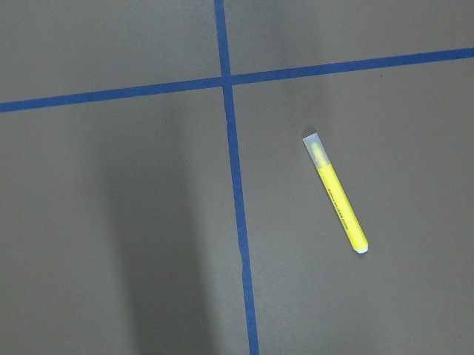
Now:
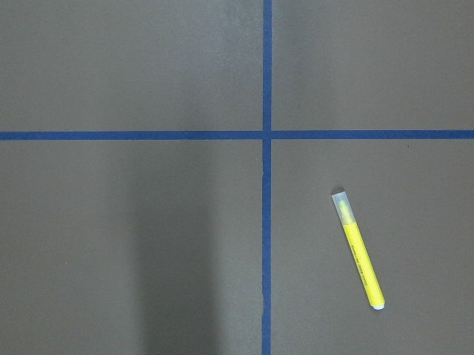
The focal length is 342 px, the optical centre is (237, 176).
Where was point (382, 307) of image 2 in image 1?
[366, 250]
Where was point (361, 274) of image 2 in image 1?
[341, 218]
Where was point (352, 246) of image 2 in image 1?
[328, 190]
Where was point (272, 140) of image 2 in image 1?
[233, 86]
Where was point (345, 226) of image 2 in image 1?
[320, 170]
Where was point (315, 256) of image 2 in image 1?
[291, 205]
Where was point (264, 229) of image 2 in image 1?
[234, 183]
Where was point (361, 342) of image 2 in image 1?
[348, 288]
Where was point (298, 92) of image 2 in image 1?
[255, 29]
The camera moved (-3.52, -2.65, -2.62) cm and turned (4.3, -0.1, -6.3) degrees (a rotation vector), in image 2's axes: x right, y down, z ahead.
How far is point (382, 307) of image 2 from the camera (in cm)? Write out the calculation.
Same point in image 1: (366, 250)
Lens distortion: small
With the camera's turn undone = (366, 250) rotated by (-4.3, 0.1, 6.3) degrees = (359, 292)
Parallax in x = 359 - 382 = -23 px
Pixels from centre = 359 - 237 = 122 px
Depth = (focal length · move right - pixels from centre · move ahead) / parallax = (342 · (-3.52) - 122 · (-2.62)) / (-23) = (-1203.84 - (-319.64)) / (-23) = -884.2 / (-23) = 38.4 cm
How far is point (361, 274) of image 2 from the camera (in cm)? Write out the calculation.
Same point in image 1: (341, 218)
Lens distortion: small
With the camera's turn undone = (341, 218) rotated by (-4.3, 0.1, 6.3) degrees = (336, 256)
Parallax in x = 336 - 361 = -25 px
Pixels from centre = 336 - 237 = 99 px
Depth = (focal length · move right - pixels from centre · move ahead) / parallax = (342 · (-3.52) - 99 · (-2.62)) / (-25) = (-1203.84 - (-259.38)) / (-25) = -944.46 / (-25) = 37.8 cm
